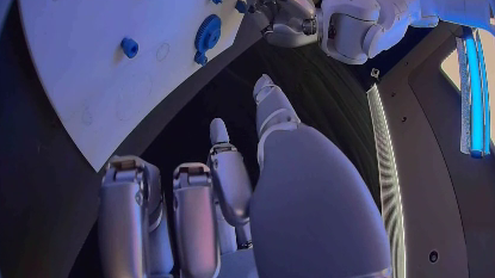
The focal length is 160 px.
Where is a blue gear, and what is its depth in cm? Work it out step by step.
Position in the image: (206, 37)
Edges: (195, 59), (217, 17)
Apparent size = sqrt((217 - 195)^2 + (59 - 17)^2) = 47 px
Physical size ≈ 7.3 cm
Distance from the camera = focal length * physical size / apparent size = 160 * 7.3 / 47 = 24.9 cm
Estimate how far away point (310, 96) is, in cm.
117.5
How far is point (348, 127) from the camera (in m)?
1.435
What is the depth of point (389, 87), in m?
2.256
